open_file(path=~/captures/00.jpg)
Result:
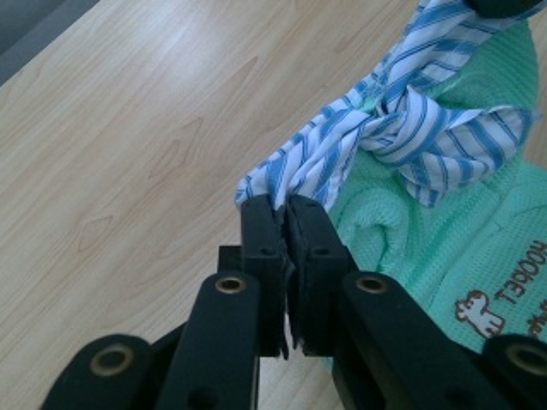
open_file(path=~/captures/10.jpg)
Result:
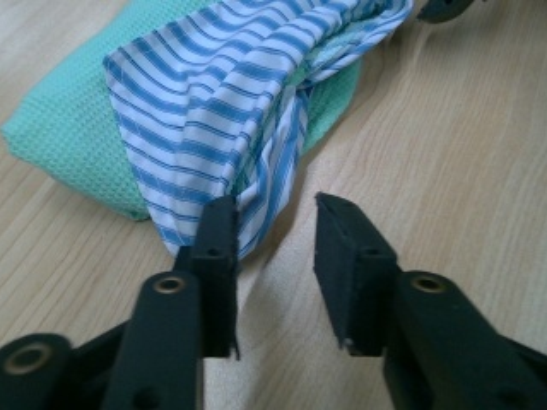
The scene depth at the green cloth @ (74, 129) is 13.6cm.
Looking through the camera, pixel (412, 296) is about 6.8cm away.
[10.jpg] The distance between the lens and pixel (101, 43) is 16.1cm.
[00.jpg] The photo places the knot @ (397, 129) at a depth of 10.1cm.
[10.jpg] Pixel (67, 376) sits 5.3cm from the camera.
